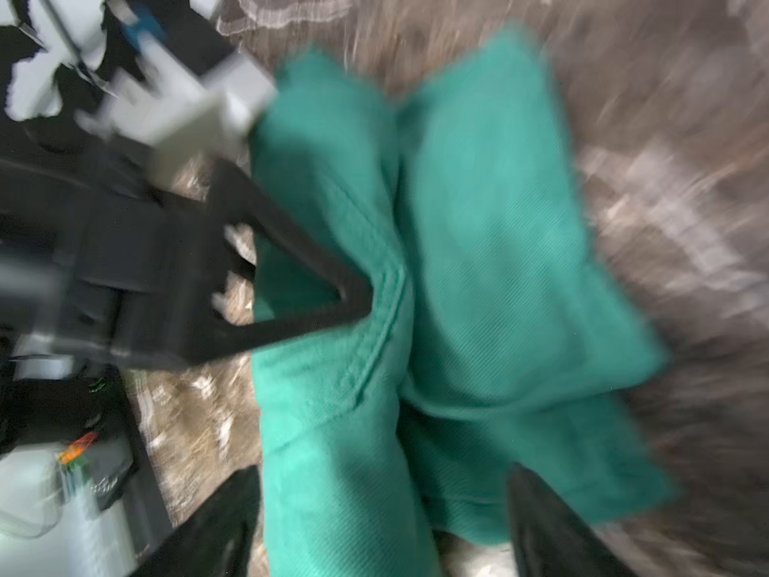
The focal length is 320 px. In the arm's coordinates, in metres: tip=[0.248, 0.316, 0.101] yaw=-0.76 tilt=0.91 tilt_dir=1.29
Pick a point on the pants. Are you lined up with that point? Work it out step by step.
Pants: pixel (497, 251)
Where the gripper would land, going straight down: (465, 449)
Gap right in the image ≈ 0.029 m
Gap up in the image ≈ 0.087 m
Image right, in the arm's axes = (cos(yaw), sin(yaw)) = (cos(-0.76), sin(-0.76)) = (0.725, -0.689)
Image up, in the arm's axes = (-sin(yaw), cos(yaw)) = (0.689, 0.725)
Move = gap right * image right + gap up * image up = 0.029 * (0.725, -0.689) + 0.087 * (0.689, 0.725) = (0.081, 0.043) m
Target = tip + move = (0.248, 0.316) + (0.081, 0.043) = (0.329, 0.359) m
Length of the move = sqrt(0.081^2 + 0.043^2) = 0.092 m
Lined up (within 0.02 m)? 0.092 >= 0.02, so no
